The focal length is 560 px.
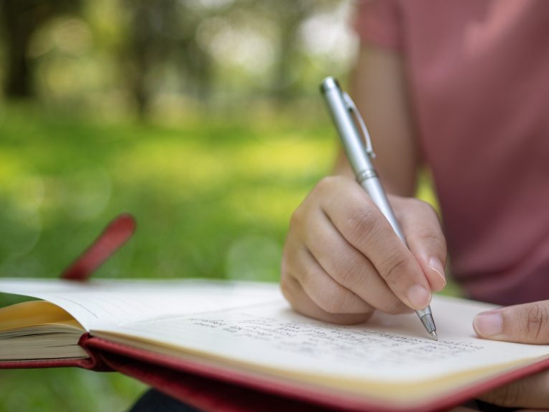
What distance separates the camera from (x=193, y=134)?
5.81 m

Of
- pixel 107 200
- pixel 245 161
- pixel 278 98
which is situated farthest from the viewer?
pixel 278 98

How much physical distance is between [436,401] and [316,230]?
0.96 feet

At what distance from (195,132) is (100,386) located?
486 centimetres

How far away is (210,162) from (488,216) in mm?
3314

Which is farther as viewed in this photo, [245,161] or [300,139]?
[300,139]

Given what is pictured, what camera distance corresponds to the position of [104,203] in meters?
2.73

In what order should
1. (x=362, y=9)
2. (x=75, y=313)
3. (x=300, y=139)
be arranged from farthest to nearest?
(x=300, y=139)
(x=362, y=9)
(x=75, y=313)

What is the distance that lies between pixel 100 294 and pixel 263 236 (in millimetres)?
1790

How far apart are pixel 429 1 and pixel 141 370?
0.83m

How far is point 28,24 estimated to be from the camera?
8073 mm

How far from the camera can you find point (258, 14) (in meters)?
11.0

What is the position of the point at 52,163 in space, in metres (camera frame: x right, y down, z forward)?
(-1.35, -0.26, 3.40)

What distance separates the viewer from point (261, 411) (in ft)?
1.44

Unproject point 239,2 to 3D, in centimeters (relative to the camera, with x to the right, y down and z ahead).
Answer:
(-65, -379, 1053)

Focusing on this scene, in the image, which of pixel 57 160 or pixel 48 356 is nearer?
pixel 48 356

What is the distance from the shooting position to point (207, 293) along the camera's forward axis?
32.9 inches

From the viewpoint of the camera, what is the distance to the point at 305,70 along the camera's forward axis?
15.0m

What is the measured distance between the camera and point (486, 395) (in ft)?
1.59

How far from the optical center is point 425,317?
23.3 inches

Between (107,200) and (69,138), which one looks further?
(69,138)

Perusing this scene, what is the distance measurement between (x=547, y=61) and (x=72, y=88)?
61.0 feet

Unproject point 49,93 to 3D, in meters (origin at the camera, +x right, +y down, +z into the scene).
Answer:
(-6.47, -3.23, 16.13)
